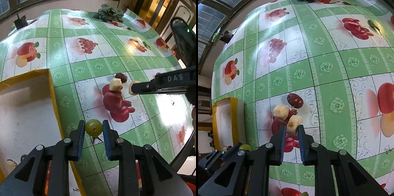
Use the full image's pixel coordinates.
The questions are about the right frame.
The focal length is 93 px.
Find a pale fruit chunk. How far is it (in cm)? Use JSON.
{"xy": [294, 123], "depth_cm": 11.8}
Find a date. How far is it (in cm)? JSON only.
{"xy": [294, 100], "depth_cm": 14.7}
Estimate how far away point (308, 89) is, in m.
0.157
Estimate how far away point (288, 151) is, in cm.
16.0
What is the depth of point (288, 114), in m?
0.151
